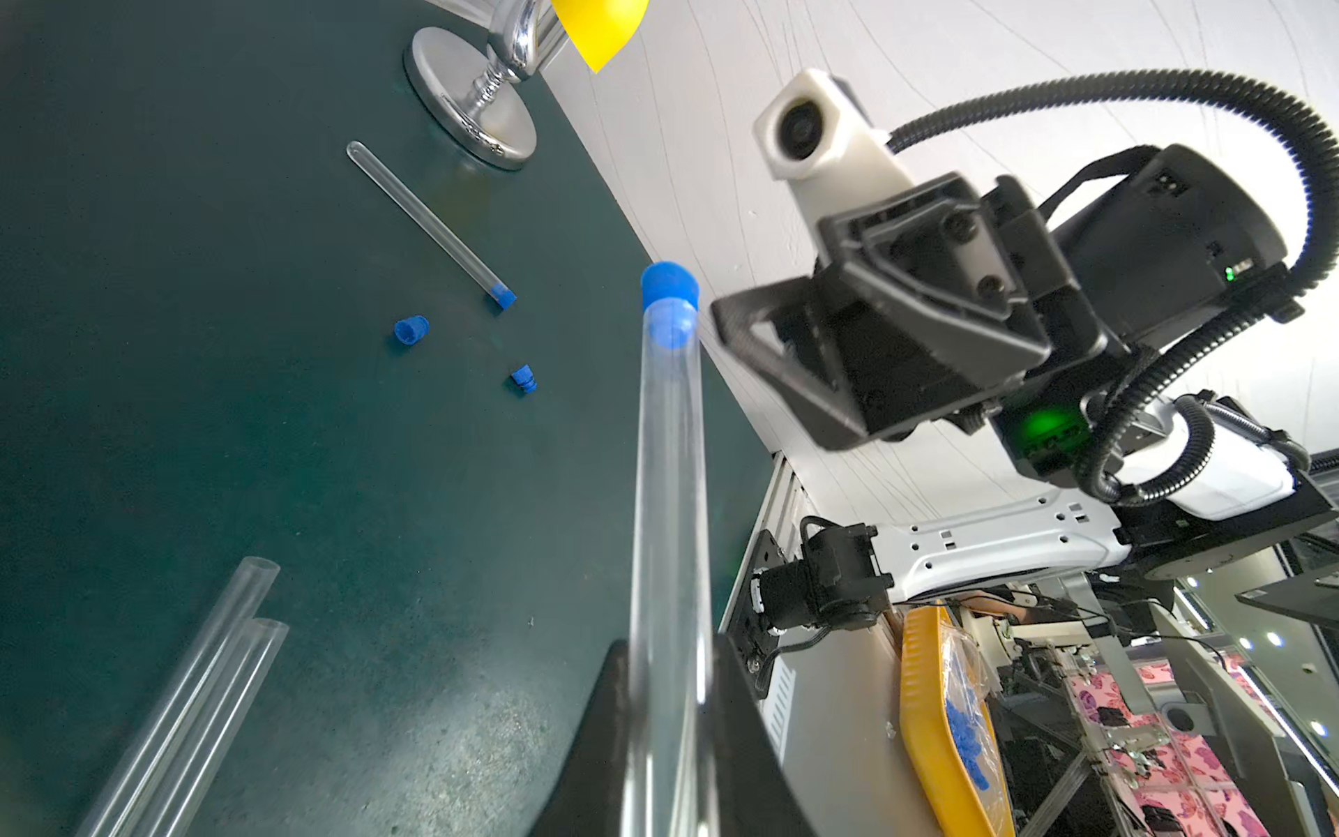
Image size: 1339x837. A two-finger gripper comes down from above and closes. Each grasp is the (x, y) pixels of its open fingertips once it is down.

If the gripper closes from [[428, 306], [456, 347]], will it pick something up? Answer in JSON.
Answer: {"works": false, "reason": "misses"}

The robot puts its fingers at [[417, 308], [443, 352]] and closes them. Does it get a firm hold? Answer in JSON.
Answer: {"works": false, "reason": "slips"}

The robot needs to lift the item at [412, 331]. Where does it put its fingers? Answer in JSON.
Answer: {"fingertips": [[397, 312], [426, 357]]}

